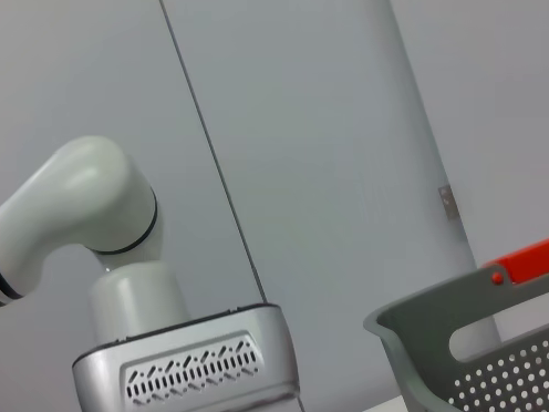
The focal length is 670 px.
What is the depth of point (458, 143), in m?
0.791
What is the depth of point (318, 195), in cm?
83.2
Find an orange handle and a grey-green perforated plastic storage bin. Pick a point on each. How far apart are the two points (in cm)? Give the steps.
Orange handle: at (527, 264), depth ≈ 52.9 cm
Grey-green perforated plastic storage bin: at (488, 411), depth ≈ 51.7 cm
Difference in the image plane ≈ 11.7 cm
Depth difference = 52.9 - 51.7 = 1.2 cm
Distance = sqrt(difference in the image plane^2 + depth difference^2) = sqrt(11.7^2 + 1.2^2) = 11.8 cm
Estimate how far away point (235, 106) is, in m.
0.808
